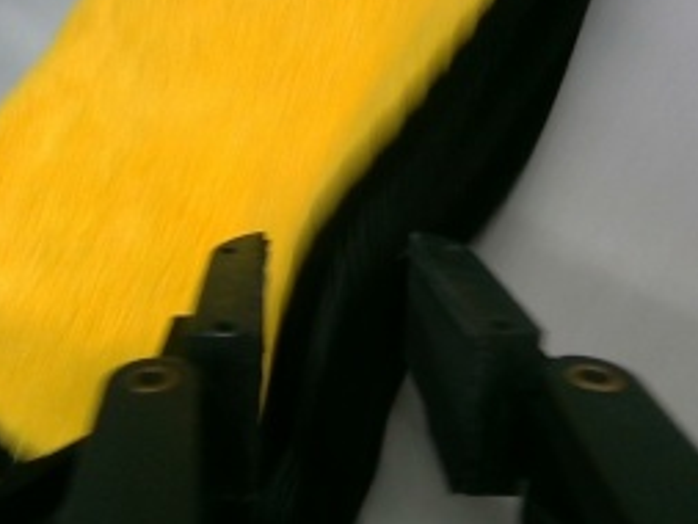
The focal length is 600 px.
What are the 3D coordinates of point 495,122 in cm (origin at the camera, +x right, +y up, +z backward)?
(3.1, 3.0, -13.1)

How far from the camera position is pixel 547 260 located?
138mm

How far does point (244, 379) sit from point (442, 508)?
0.206 feet

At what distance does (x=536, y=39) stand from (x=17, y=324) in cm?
14.7

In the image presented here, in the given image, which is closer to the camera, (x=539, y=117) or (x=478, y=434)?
(x=478, y=434)

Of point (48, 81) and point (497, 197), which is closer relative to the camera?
point (497, 197)

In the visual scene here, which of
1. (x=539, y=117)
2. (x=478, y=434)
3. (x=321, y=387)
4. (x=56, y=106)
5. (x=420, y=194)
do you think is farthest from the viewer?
(x=56, y=106)

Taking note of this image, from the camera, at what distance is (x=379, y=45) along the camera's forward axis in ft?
0.53

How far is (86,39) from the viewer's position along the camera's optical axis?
191mm

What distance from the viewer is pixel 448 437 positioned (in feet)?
0.27

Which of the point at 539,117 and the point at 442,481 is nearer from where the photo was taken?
the point at 442,481

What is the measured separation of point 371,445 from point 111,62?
15.0 cm

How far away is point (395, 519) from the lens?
10.8 cm

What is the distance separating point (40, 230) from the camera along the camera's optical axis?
0.16 m

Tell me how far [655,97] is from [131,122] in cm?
14.0

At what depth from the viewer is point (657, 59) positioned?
6.09 inches

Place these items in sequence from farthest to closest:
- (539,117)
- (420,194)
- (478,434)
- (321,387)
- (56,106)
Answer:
1. (56,106)
2. (539,117)
3. (420,194)
4. (321,387)
5. (478,434)

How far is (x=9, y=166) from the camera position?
0.575 feet

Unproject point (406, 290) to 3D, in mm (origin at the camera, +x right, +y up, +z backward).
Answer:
(9, -5, -102)

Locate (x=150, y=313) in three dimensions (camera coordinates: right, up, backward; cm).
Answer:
(-4.7, -1.2, -13.8)

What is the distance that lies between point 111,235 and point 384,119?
79 mm

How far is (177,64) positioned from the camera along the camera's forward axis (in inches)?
6.95

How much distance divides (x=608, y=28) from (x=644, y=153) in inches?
1.55
